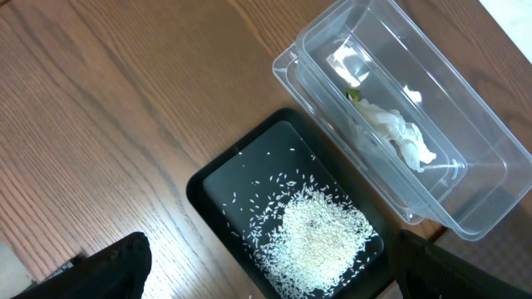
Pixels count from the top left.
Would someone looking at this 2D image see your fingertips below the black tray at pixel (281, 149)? Yes
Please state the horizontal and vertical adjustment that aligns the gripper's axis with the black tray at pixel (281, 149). 19 mm to the right / 103 mm down
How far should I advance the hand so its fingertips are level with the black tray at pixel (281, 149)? Approx. 289 mm
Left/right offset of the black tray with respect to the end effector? 19 mm to the right
